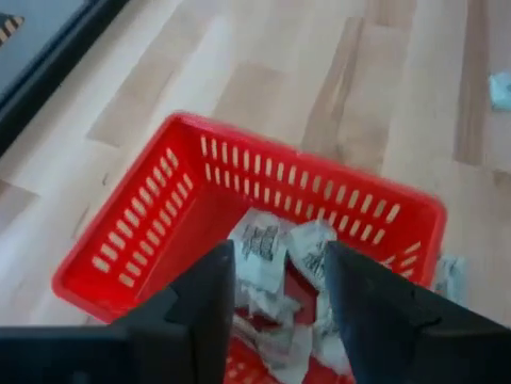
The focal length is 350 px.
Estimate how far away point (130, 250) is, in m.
0.19
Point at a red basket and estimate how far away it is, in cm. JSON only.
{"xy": [210, 171], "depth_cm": 21.9}
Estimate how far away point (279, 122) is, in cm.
26.0
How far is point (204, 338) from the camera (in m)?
0.07
